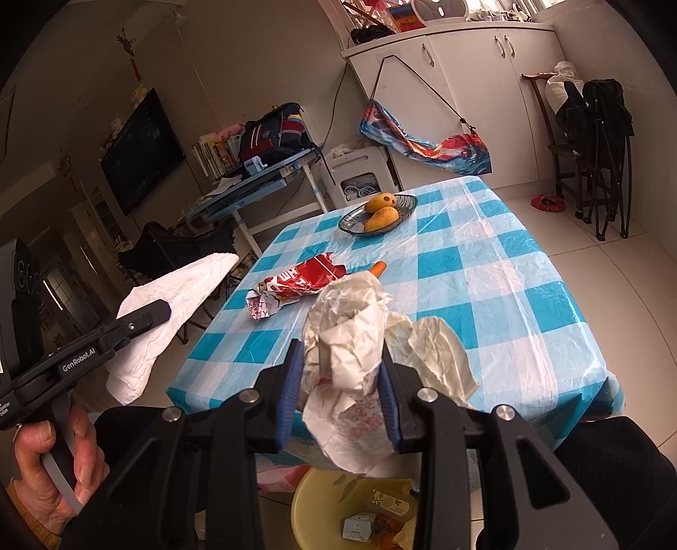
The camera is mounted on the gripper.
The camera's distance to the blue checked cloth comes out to 27 cm.
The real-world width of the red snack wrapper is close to 4 cm.
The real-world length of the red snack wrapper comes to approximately 13 cm.
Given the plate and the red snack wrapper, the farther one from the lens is the plate.
